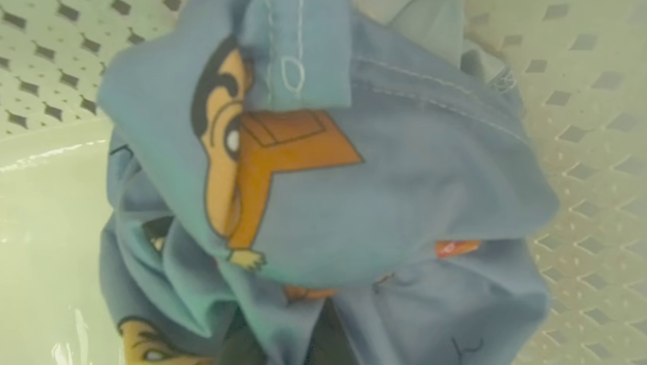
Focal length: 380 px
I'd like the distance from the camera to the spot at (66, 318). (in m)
Approximately 0.136 meters
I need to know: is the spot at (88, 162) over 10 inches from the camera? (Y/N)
N
